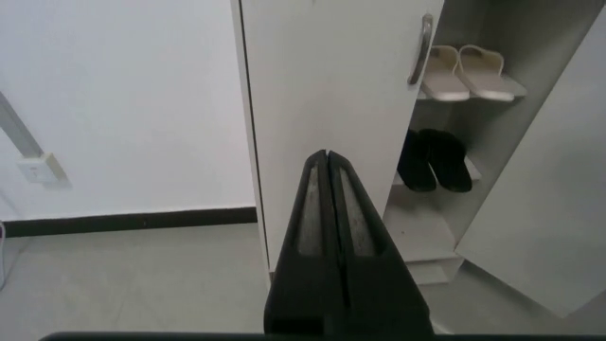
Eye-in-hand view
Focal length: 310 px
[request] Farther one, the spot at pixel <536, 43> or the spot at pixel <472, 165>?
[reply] spot at pixel <472, 165>
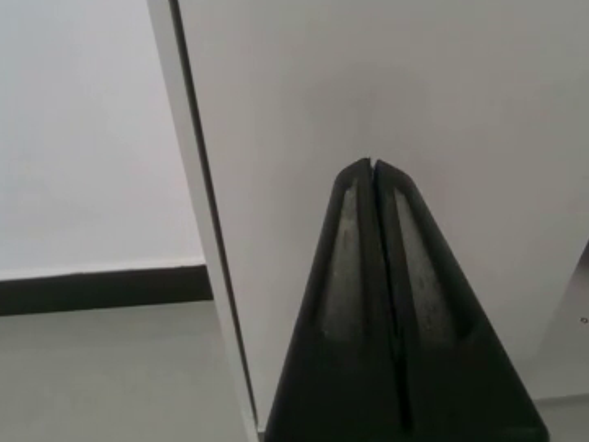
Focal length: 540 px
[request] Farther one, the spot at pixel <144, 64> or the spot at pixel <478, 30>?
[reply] spot at pixel <144, 64>
